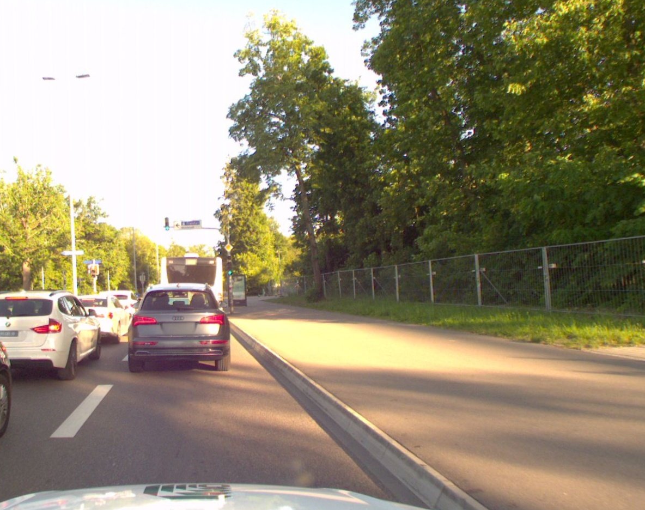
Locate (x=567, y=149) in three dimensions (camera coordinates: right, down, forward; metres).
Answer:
(6.62, -2.94, 17.83)

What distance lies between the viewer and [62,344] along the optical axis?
7.71m

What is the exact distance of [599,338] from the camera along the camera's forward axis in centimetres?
1140

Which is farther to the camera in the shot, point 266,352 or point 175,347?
point 266,352

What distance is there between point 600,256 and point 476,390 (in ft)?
35.4

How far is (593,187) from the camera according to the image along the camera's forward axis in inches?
637

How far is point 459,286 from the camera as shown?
24.6m

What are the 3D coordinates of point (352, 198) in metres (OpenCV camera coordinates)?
(1.50, -3.64, 36.77)

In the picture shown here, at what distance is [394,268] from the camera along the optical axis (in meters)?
29.8

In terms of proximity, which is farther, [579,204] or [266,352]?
[579,204]

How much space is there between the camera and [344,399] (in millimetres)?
6454

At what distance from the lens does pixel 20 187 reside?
5900 cm

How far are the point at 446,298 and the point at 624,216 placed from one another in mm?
8259

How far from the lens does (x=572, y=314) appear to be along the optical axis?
1527cm

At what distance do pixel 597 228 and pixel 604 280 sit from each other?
1432mm

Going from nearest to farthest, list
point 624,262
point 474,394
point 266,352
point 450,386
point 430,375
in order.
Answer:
1. point 474,394
2. point 450,386
3. point 430,375
4. point 266,352
5. point 624,262

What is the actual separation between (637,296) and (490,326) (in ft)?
11.6

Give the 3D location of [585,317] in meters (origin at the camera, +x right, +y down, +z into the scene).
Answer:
(5.83, 1.51, 14.43)

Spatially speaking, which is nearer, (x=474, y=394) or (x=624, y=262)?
(x=474, y=394)

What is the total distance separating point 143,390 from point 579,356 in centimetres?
686

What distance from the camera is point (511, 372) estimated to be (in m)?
8.11

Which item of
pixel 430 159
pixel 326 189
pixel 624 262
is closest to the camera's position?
pixel 624 262

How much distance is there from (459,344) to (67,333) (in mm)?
7562
